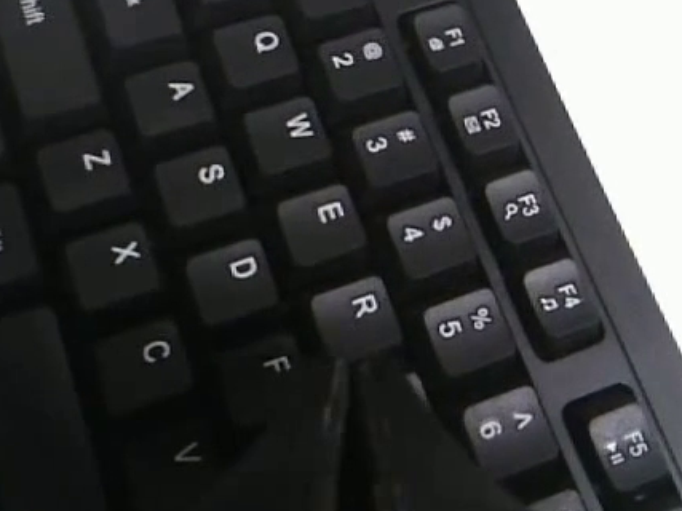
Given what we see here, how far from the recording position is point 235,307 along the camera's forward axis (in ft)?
0.47

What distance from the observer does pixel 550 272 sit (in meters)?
0.15

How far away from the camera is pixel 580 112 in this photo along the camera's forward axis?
0.613ft

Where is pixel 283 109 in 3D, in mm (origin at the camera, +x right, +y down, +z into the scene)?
(-11, -28, 152)

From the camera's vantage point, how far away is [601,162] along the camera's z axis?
184 mm

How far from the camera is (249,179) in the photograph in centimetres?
15.0

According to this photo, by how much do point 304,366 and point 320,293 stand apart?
0.045 ft

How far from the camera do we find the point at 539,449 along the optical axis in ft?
0.46

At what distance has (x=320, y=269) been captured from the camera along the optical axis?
14.6 cm

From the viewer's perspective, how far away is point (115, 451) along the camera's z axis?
13.6 centimetres

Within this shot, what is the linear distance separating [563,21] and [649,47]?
2.2 cm

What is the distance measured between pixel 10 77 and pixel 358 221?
2.81 inches

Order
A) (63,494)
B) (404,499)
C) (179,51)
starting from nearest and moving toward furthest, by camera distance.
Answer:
(404,499), (63,494), (179,51)

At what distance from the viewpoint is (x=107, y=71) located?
15.2 cm

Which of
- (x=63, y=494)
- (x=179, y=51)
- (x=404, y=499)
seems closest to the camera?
(x=404, y=499)

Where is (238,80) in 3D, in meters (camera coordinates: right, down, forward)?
(-0.020, -0.034, 0.153)

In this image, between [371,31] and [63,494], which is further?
[371,31]

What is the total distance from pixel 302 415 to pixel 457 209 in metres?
0.07

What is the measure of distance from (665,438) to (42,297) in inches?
4.54

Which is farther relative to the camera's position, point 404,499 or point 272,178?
point 272,178

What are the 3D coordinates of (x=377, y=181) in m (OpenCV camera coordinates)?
(0.007, -0.014, 0.150)

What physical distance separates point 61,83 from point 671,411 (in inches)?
5.10
